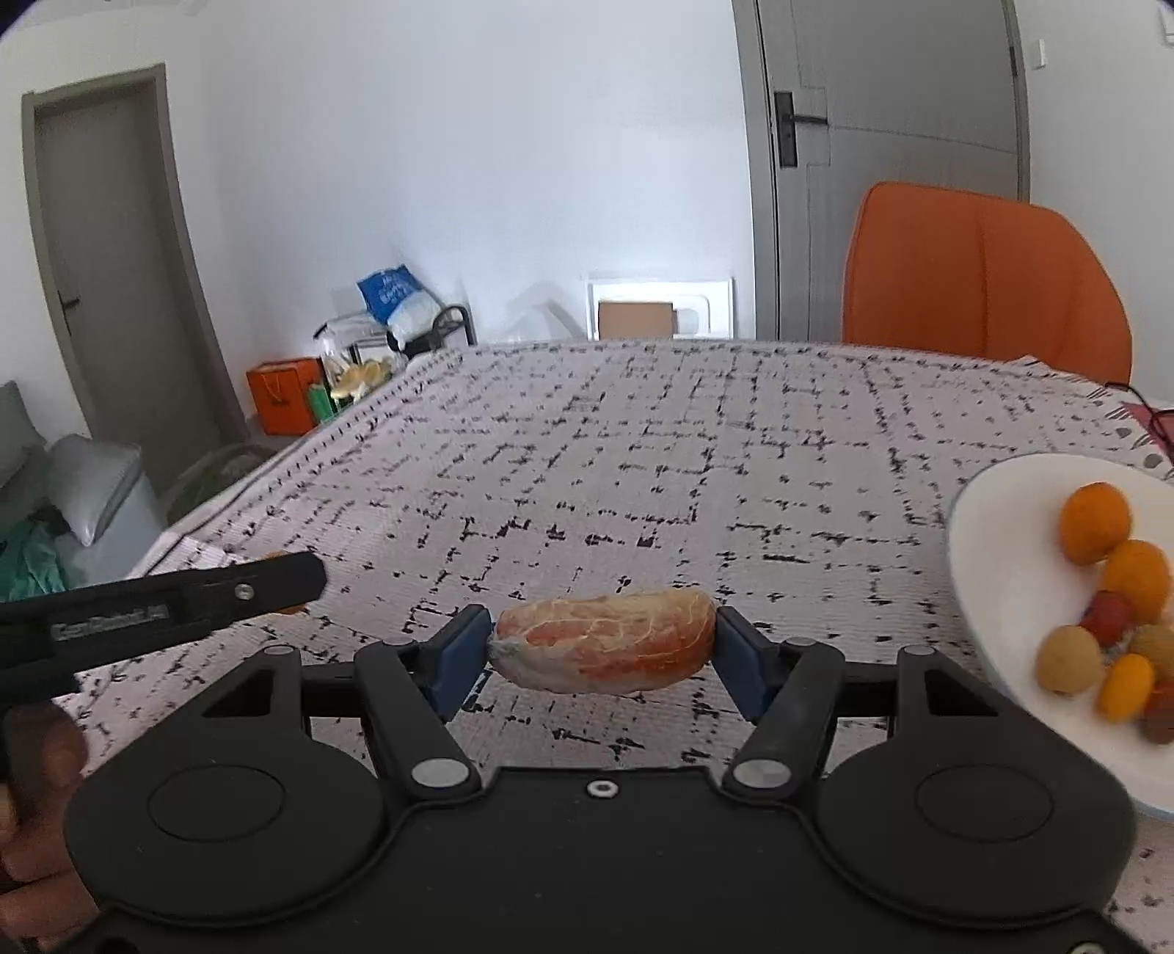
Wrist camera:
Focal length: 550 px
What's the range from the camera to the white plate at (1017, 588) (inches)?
Close to 7.0 in.
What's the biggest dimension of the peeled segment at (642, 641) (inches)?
Roughly 2.0 in.
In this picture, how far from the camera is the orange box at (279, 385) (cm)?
Around 211.4 cm.
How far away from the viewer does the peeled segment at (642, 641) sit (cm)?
Its depth is about 11.4 cm.
